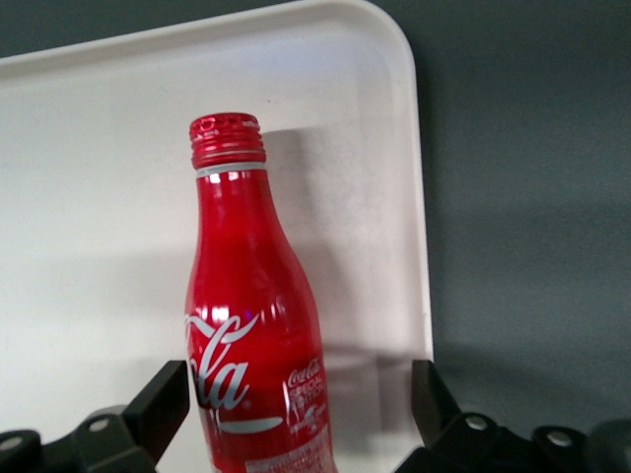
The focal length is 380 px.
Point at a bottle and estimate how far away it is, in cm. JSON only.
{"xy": [252, 334], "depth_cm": 13.1}
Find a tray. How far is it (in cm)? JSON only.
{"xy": [99, 176], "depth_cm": 19.5}
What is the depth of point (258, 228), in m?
0.141
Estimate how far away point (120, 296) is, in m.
0.197
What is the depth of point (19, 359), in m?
0.211
